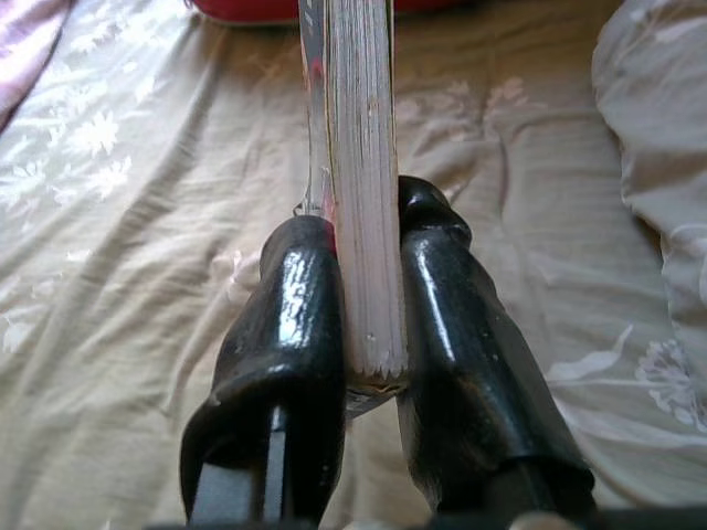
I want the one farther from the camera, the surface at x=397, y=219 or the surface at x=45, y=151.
The surface at x=45, y=151 is further.
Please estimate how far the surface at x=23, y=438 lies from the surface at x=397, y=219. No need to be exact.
approx 414 millimetres
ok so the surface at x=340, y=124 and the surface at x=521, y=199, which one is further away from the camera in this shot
The surface at x=521, y=199 sits farther back.
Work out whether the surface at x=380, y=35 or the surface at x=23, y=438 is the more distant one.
The surface at x=23, y=438 is farther.
